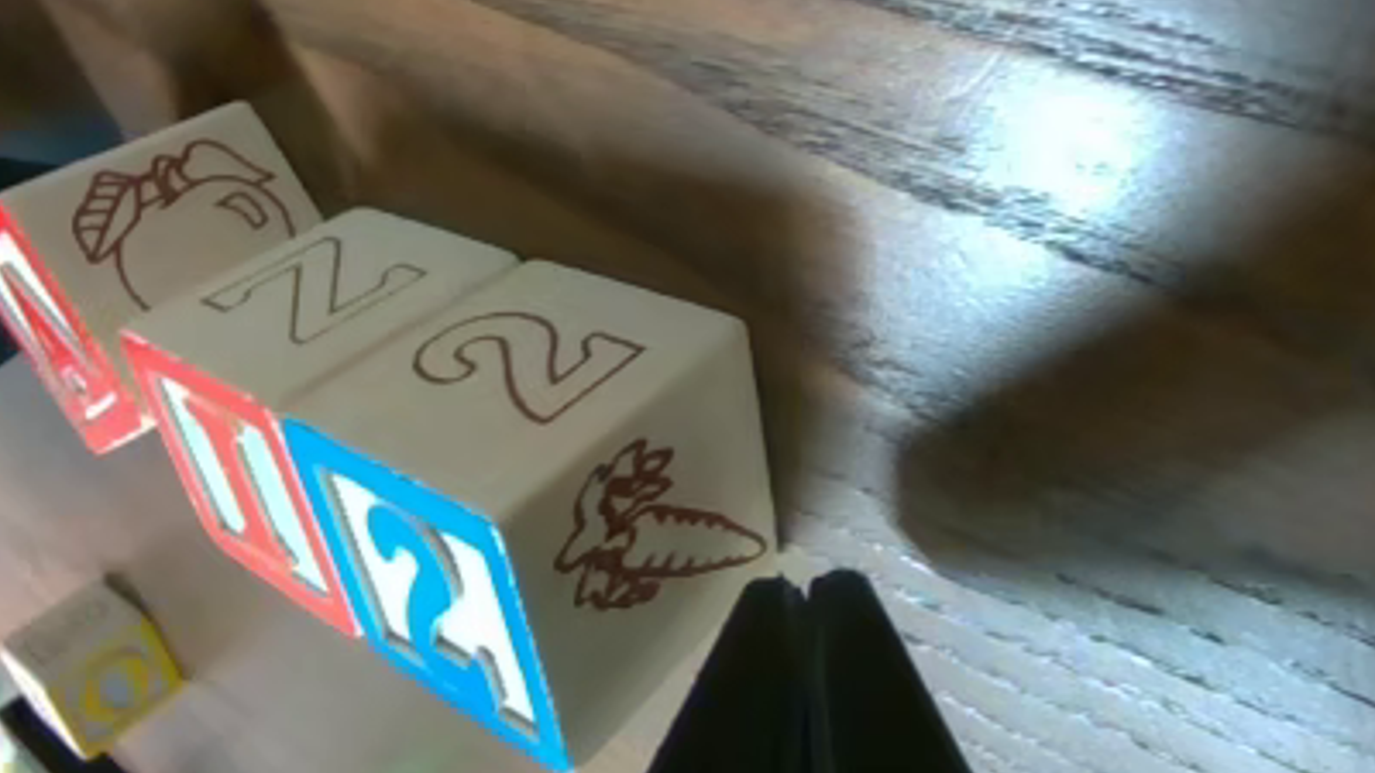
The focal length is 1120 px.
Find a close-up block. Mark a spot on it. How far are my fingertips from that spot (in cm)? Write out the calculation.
Where the fingertips would meet: pixel (788, 659), depth ≈ 9.5 cm
Close-up block: pixel (156, 214), depth ≈ 12.3 cm
Forward = object depth - fingertip depth = 12.3 - 9.5 = 2.8 cm
Right of the fingertips ≈ -7.0 cm
Down from the fingertips ≈ -3.9 cm
Distance = √(forward² + right² + down²) = √(2.8² + (-7.0)² + (-3.9)²) = 8.5 cm
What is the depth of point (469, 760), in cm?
20.4
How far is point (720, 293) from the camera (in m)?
0.099
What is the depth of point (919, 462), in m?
0.094
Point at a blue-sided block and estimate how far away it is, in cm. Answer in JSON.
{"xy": [424, 561], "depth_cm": 9.0}
